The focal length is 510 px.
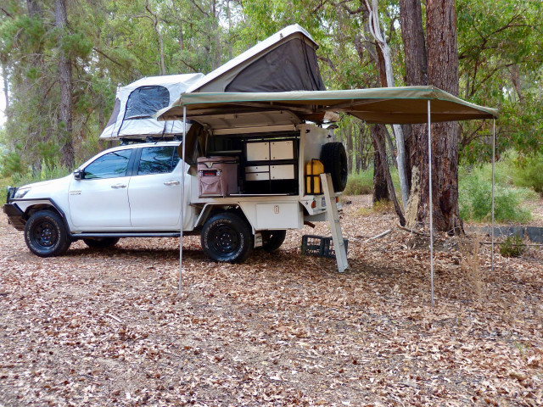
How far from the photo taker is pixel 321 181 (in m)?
6.97

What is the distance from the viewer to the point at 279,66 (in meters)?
7.30

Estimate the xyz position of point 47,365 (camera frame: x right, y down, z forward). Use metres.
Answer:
(-1.73, 1.25, 3.94)

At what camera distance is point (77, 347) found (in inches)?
171

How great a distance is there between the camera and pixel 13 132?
1873 centimetres

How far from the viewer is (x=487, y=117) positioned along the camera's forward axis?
22.4 feet

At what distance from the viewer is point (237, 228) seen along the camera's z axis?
741 cm

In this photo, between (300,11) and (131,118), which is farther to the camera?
(300,11)

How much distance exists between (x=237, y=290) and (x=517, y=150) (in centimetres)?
887

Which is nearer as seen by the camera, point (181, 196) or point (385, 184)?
point (181, 196)

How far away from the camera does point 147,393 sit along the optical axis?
11.7 feet

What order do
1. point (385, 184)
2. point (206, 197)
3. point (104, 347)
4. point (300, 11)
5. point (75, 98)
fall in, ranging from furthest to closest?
point (75, 98) > point (385, 184) > point (300, 11) > point (206, 197) > point (104, 347)

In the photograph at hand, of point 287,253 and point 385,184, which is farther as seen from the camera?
point 385,184

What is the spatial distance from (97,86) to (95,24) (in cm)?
253

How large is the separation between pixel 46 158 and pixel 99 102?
2819mm

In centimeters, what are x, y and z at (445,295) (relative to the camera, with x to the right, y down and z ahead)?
(203, 108, 596)

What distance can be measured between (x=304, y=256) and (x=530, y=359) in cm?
451

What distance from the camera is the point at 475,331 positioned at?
4.77 metres

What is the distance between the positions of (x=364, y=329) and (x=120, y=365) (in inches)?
88.4

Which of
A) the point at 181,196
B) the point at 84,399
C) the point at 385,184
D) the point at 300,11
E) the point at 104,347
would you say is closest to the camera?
the point at 84,399

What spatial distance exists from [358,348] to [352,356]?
0.18m

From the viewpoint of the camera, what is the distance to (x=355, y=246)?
30.7 ft

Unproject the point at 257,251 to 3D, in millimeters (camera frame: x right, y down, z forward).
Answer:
(-240, 821, 8742)
